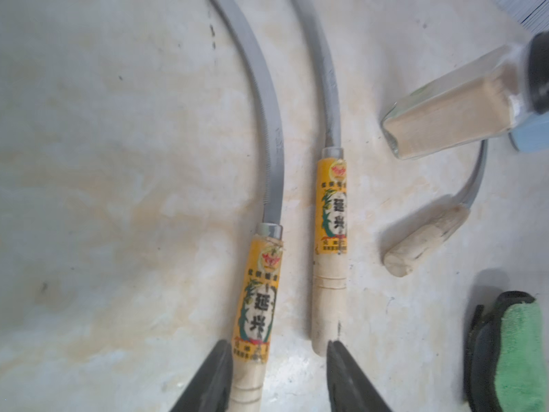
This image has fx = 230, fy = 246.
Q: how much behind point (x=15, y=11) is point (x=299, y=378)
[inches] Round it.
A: Point (x=299, y=378) is 2 inches farther back.
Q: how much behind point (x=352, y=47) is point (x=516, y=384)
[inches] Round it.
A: Point (x=516, y=384) is 2 inches farther back.
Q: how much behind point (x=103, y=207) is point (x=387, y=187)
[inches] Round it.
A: Point (x=387, y=187) is 4 inches farther back.
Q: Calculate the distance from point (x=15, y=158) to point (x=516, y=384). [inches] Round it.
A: 18 inches
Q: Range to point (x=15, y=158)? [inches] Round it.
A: Somewhere near 4 inches.
